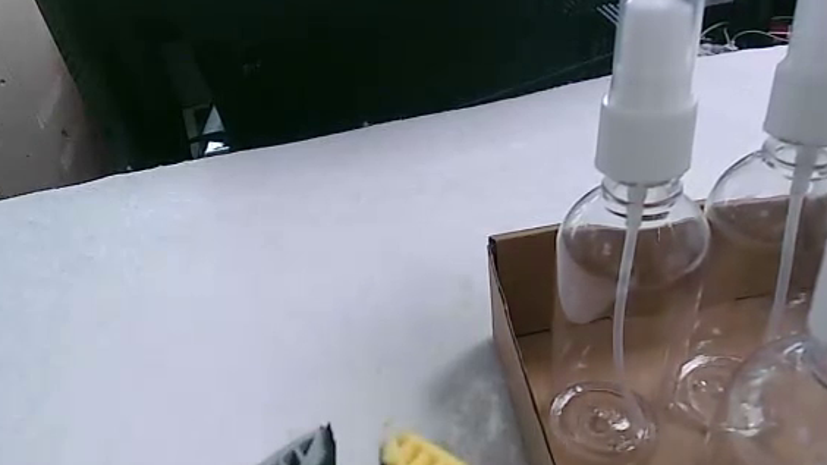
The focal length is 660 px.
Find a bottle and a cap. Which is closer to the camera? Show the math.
Bottle: pixel (634, 239), depth ≈ 21.5 cm
Cap: pixel (650, 107), depth ≈ 18.1 cm
Compare the depths: 18.1 < 21.5
Closer: cap
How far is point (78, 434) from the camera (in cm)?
35.2
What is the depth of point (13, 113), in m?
1.837
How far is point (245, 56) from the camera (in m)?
0.742
